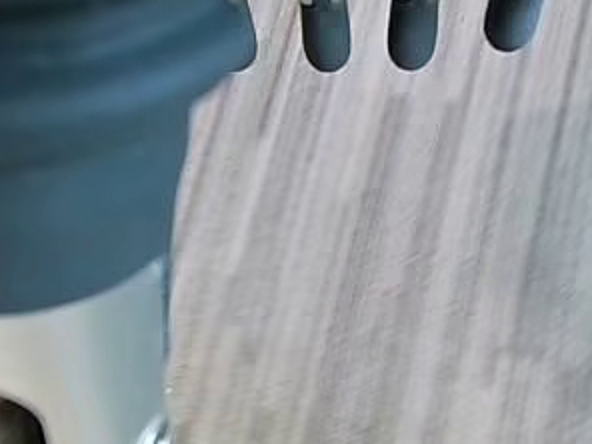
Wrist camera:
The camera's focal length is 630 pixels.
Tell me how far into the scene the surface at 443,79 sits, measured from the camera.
Looks like 25.4 inches.

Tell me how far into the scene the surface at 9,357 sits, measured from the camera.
Looks like 2.1 inches.

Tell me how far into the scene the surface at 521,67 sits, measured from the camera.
Looks like 24.3 inches.

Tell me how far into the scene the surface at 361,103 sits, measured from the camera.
Looks like 26.6 inches.

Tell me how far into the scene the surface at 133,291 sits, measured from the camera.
Looks like 2.2 inches.

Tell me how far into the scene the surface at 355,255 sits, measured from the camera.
Looks like 25.5 inches.

